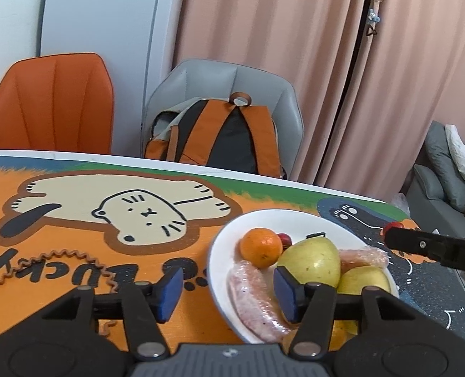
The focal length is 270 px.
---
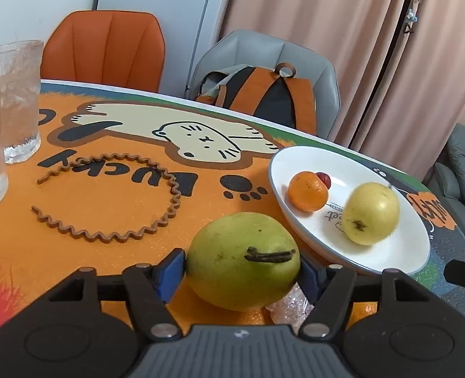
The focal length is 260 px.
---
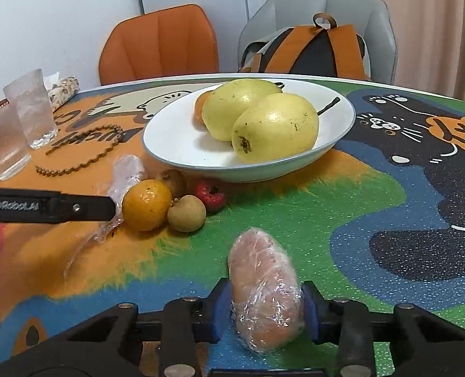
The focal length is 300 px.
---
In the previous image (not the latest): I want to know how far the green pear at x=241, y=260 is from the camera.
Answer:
119 mm
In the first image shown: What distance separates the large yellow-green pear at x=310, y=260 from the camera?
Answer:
213 mm
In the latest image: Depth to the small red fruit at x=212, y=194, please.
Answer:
224 mm
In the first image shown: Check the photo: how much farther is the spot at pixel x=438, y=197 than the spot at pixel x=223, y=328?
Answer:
1312 mm
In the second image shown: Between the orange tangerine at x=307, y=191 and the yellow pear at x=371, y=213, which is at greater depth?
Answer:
the orange tangerine
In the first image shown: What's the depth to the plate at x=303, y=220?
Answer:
316 mm
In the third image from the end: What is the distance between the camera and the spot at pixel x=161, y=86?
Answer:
732 mm
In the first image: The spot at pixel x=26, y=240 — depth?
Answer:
233 mm
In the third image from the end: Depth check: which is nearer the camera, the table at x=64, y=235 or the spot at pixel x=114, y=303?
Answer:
the spot at pixel x=114, y=303
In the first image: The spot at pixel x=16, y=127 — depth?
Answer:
675 mm
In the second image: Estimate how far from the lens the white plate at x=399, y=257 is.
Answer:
228 mm
